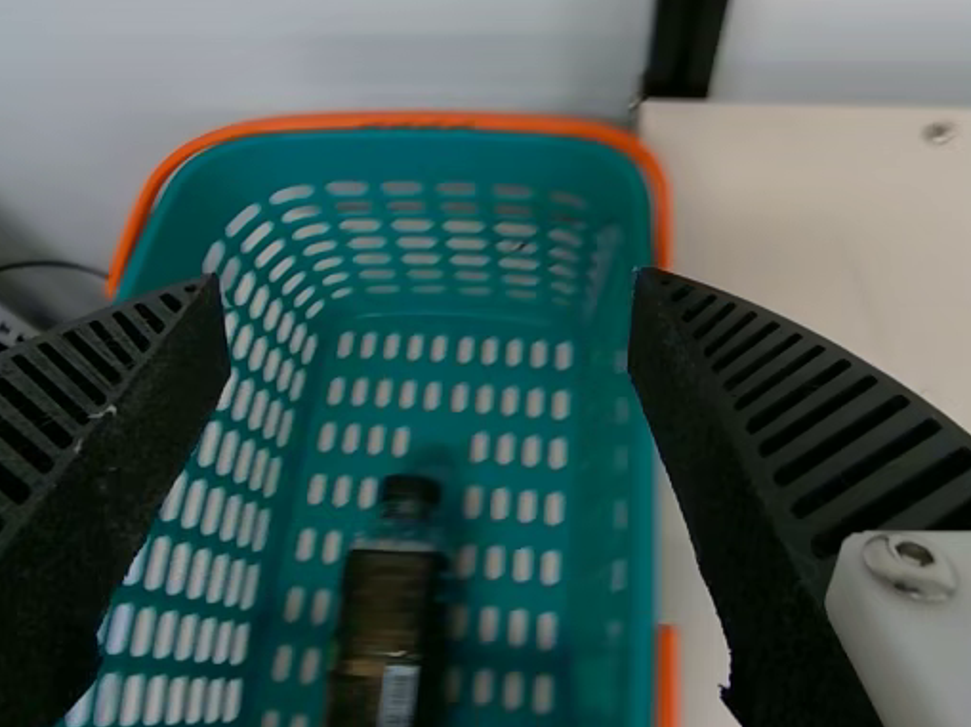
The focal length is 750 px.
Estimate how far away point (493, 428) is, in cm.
52.2
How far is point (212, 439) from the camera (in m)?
0.43
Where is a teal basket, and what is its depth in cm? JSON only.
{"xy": [426, 281], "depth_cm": 53.9}
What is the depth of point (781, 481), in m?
0.09
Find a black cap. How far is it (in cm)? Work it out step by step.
Pixel: (418, 487)
Endpoints: (381, 485), (440, 492)
Apparent size = √((440 − 381)² + (492 − 485)²) = 59 px
Physical size ≈ 3.7 cm
Distance = focal length × physical size ÷ apparent size = 750 × 3.7 ÷ 59 = 47.0 cm
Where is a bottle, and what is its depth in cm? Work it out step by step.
Pixel: (384, 697)
Endpoints: (338, 616), (443, 621)
Apparent size = √((443 − 338)² + (621 − 616)²) = 105 px
Physical size ≈ 5.9 cm
Distance = focal length × physical size ÷ apparent size = 750 × 5.9 ÷ 105 = 42.1 cm
